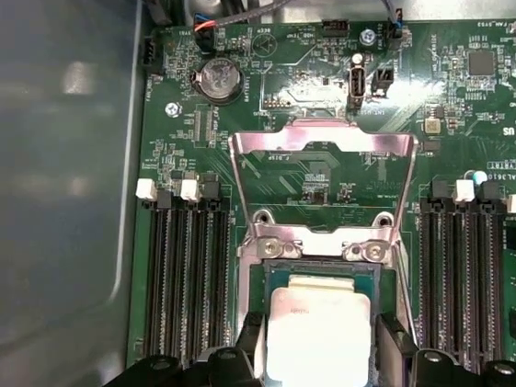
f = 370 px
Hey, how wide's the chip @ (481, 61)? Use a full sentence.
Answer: The physical width of the chip @ (481, 61) comes out to 1cm.
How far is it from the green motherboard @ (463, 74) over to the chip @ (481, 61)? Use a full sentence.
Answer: The distance separating the green motherboard @ (463, 74) and the chip @ (481, 61) is roughly 1cm.
